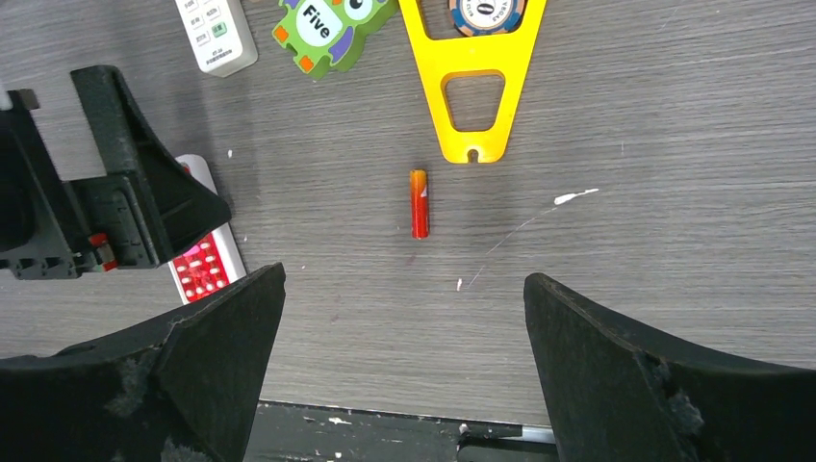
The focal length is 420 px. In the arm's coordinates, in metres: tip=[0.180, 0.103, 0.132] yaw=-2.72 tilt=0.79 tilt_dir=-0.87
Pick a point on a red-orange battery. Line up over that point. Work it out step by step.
Red-orange battery: at (420, 218)
Where the gripper would land: (458, 235)
Error right in the picture ≈ -0.022 m
Error up in the picture ≈ 0.011 m
Picture right, in the arm's axes = (cos(yaw), sin(yaw)) = (cos(-2.72), sin(-2.72)) = (-0.912, -0.409)
Picture up, in the arm's axes = (-sin(yaw), cos(yaw)) = (0.409, -0.912)
Move = error right · picture right + error up · picture up = -0.022 · (-0.912, -0.409) + 0.011 · (0.409, -0.912) = (0.025, -0.001) m
Target = tip + move = (0.180, 0.103) + (0.025, -0.001) = (0.205, 0.102) m
Length of the move = √(0.025² + (-0.001)²) = 0.025 m
Lined up before the move (within 0.02 m)? 0.025 ≥ 0.02, so no
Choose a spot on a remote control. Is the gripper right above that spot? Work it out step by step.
Remote control: at (208, 269)
Where the gripper would land: (458, 235)
Error right in the picture ≈ -0.176 m
Error up in the picture ≈ -0.028 m
Picture right, in the arm's axes = (cos(yaw), sin(yaw)) = (cos(-2.72), sin(-2.72)) = (-0.912, -0.409)
Picture up, in the arm's axes = (-sin(yaw), cos(yaw)) = (0.409, -0.912)
Move = error right · picture right + error up · picture up = -0.176 · (-0.912, -0.409) + (-0.028) · (0.409, -0.912) = (0.149, 0.098) m
Target = tip + move = (0.180, 0.103) + (0.149, 0.098) = (0.329, 0.201) m
Length of the move = √(0.149² + 0.098²) = 0.178 m
Lined up (within 0.02 m)? 0.178 ≥ 0.02, so no
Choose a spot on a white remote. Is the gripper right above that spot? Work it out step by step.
White remote: at (214, 18)
Where the gripper would land: (458, 235)
Error right in the picture ≈ -0.155 m
Error up in the picture ≈ 0.139 m
Picture right, in the arm's axes = (cos(yaw), sin(yaw)) = (cos(-2.72), sin(-2.72)) = (-0.912, -0.409)
Picture up, in the arm's axes = (-sin(yaw), cos(yaw)) = (0.409, -0.912)
Move = error right · picture right + error up · picture up = -0.155 · (-0.912, -0.409) + 0.139 · (0.409, -0.912) = (0.198, -0.063) m
Target = tip + move = (0.180, 0.103) + (0.198, -0.063) = (0.378, 0.040) m
Length of the move = √(0.198² + (-0.063)²) = 0.208 m
Lined up (within 0.02 m)? 0.208 ≥ 0.02, so no
